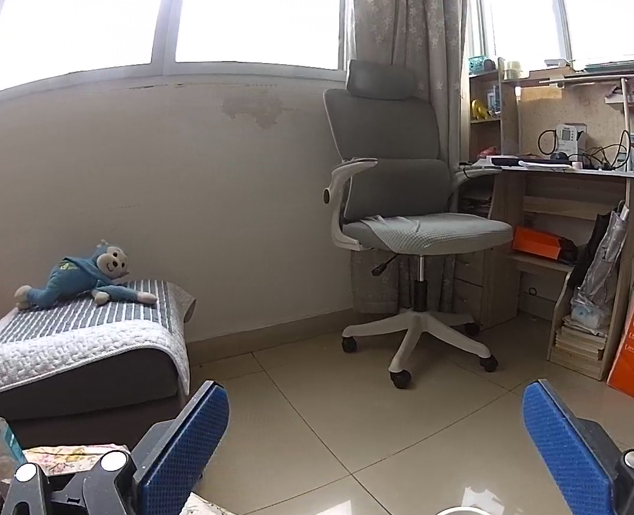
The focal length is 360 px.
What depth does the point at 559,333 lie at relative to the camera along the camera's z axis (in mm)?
1065

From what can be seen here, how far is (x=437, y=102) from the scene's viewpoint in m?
1.39

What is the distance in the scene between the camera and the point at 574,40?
3.826 feet

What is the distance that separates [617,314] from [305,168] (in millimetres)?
1232

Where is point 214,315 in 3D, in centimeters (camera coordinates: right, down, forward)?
(-38.9, 21.0, 131.9)

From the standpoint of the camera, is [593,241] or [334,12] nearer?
[593,241]

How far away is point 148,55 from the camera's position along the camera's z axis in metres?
1.07

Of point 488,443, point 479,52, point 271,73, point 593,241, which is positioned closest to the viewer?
point 488,443

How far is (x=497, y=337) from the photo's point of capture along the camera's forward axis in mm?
1339

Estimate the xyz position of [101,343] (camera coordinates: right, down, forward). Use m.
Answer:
(-0.416, 0.150, 0.589)

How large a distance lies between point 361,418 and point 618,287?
2.927ft

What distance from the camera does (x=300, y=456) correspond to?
2.609 feet

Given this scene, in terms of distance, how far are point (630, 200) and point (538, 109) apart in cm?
82.9

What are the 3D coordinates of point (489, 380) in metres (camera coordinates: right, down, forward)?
(0.549, 0.400, 1.037)

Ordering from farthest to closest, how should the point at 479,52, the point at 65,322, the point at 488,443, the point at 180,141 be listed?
1. the point at 479,52
2. the point at 180,141
3. the point at 488,443
4. the point at 65,322

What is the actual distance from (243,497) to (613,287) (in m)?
1.20

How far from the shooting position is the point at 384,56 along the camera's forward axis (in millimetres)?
1362

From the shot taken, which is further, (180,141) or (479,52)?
(479,52)

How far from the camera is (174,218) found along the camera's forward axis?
120.2 cm

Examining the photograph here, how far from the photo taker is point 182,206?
3.968 feet

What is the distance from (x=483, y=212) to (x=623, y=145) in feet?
2.19

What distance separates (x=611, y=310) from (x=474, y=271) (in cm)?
61.8

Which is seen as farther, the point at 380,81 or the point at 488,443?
the point at 380,81
